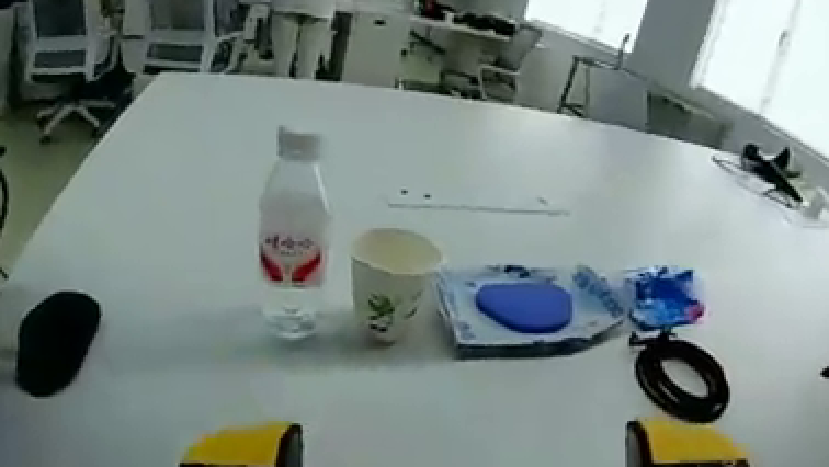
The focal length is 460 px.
A gripper closing on the cup @ <395, 262> needs an opening of about 0.063 m.
